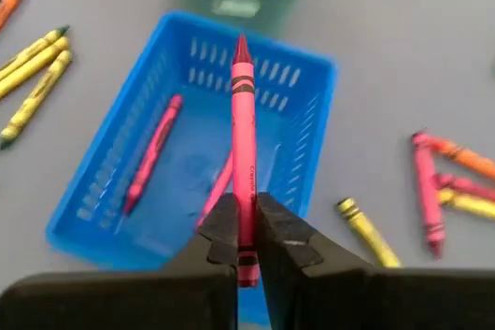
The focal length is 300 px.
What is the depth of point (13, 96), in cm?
22.3
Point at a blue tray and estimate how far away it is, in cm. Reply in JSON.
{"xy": [185, 59], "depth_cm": 21.1}
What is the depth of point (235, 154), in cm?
10.6
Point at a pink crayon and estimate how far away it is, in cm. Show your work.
Pixel: (424, 158)
Edges: (418, 132), (438, 257)
Apparent span = sqrt((438 - 418)^2 + (257 - 132)^2) = 127 px
Actual span ≈ 9.0 cm
Depth = focal length * actual span / apparent span = 300 * 9.0 / 127 = 21.3 cm
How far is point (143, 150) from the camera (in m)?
0.20
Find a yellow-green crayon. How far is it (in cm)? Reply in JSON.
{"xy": [44, 41], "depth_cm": 23.4}
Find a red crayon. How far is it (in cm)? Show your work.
Pixel: (162, 130)
Edges: (124, 213), (179, 95)
Apparent span = sqrt((179 - 124)^2 + (213 - 95)^2) = 130 px
Actual span ≈ 9.1 cm
Depth = focal length * actual span / apparent span = 300 * 9.1 / 130 = 21.0 cm
